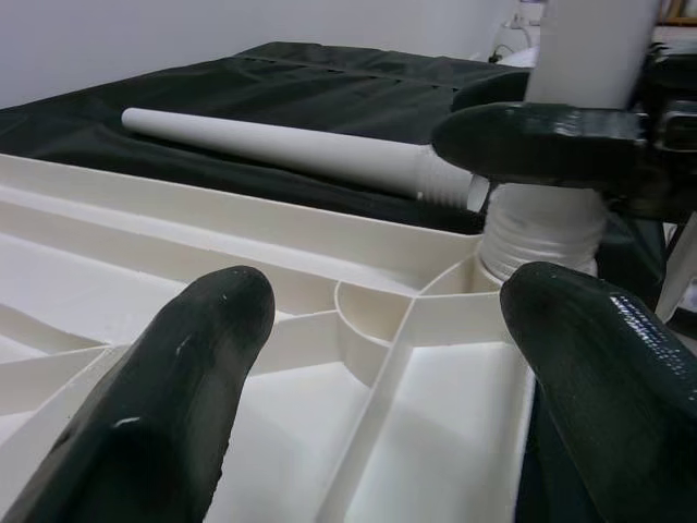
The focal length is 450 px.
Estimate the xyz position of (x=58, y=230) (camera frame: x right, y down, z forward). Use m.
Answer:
(-0.190, -0.019, 0.285)

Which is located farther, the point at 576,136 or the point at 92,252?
the point at 92,252

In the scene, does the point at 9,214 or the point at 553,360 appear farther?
the point at 9,214

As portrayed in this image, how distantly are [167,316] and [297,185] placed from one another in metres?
0.257

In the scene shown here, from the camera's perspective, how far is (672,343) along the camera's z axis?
6.3 centimetres

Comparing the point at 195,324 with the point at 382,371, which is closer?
the point at 195,324

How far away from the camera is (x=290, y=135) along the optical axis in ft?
1.063

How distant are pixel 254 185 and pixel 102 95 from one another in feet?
1.083

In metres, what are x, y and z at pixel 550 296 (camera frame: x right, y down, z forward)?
(0.036, 0.007, 0.082)

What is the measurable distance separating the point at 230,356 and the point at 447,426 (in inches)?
4.29

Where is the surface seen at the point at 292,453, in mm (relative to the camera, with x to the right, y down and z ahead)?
(-22, 71, 163)

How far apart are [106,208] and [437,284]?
0.231 meters

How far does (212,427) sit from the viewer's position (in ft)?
0.229

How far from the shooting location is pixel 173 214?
0.917 feet

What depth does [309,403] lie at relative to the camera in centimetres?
18.0

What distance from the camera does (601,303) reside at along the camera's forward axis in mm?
72

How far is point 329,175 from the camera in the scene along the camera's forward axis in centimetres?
31.7

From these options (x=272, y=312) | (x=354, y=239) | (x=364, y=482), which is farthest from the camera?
(x=354, y=239)

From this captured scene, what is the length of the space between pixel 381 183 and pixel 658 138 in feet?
0.575

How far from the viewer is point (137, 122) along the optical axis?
1.427 ft

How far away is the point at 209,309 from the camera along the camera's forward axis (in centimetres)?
7.5

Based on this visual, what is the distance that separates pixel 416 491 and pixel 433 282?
0.282 ft

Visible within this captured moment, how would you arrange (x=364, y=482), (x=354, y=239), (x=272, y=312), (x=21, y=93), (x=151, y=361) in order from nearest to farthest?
1. (x=151, y=361)
2. (x=272, y=312)
3. (x=364, y=482)
4. (x=354, y=239)
5. (x=21, y=93)
